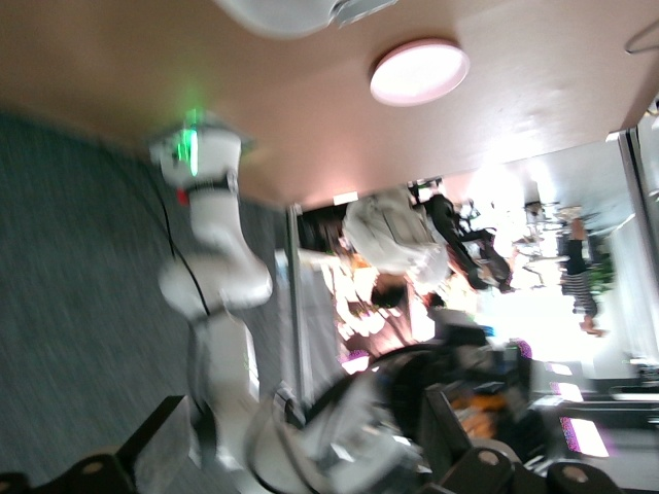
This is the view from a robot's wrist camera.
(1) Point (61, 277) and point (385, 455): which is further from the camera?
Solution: Point (61, 277).
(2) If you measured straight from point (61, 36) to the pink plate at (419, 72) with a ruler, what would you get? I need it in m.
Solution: 0.603 metres.
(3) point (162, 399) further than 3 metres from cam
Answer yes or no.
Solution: No.
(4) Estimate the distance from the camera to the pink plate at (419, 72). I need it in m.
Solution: 0.772 metres.
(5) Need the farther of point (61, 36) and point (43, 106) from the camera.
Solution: Point (43, 106).
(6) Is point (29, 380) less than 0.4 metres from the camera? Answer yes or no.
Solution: No.
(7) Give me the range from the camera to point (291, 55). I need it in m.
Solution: 0.689 metres.
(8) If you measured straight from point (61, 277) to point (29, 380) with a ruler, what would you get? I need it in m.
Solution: 0.206 metres.
